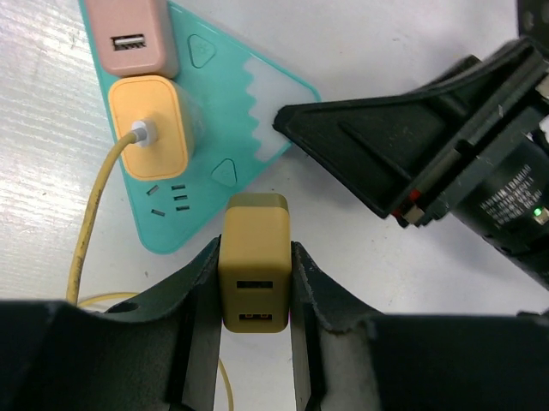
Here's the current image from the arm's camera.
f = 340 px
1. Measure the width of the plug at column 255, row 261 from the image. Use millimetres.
25 mm
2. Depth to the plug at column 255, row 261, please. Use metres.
0.116 m
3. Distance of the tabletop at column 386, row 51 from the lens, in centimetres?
25.0 cm
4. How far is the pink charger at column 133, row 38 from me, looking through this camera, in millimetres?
127 mm
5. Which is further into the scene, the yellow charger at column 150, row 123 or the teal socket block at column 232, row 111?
the teal socket block
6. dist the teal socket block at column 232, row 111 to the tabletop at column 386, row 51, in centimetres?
14.3 cm
